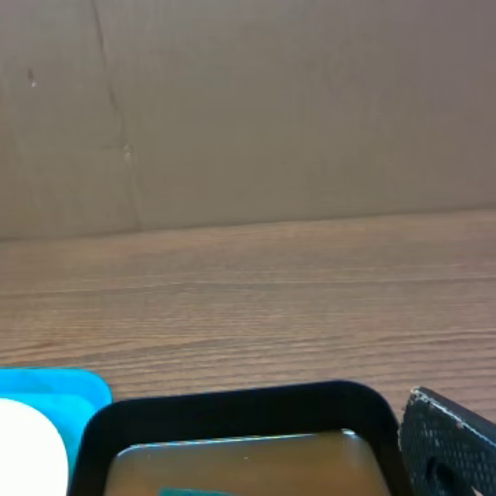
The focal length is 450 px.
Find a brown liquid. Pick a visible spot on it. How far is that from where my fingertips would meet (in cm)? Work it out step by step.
Where the fingertips would meet: pixel (183, 410), depth ≈ 9.5 cm
Brown liquid: pixel (309, 463), depth ≈ 27.9 cm
Ahead = object depth − fingertip depth = 27.9 − 9.5 = 18.4 cm
Right of the fingertips ≈ 7.8 cm
Down from the fingertips ≈ 10.2 cm
Straight-line distance = √(ahead² + right² + down²) = √(18.4² + 7.8² + 10.2²) = 22.4 cm
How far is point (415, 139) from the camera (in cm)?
55.3
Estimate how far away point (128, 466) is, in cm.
29.3
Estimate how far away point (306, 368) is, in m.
0.362
